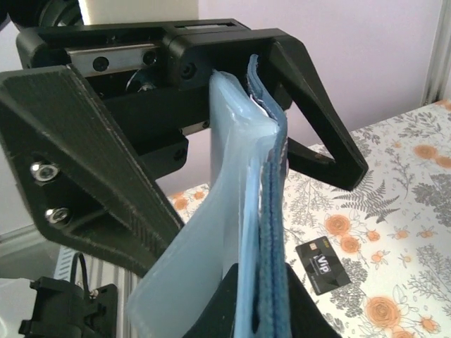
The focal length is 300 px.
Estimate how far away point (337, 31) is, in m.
0.543
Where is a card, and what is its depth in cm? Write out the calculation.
Position in the image: (326, 272)
Endpoints: (312, 240), (333, 289)
Size in the image = √((333 - 312)² + (289 - 240)²) = 53 px
Actual size ≈ 8.1 cm
Distance = focal length · actual size / size in the image = 300 · 8.1 / 53 = 45.8 cm
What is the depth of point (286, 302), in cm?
6.5
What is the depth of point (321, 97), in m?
0.138
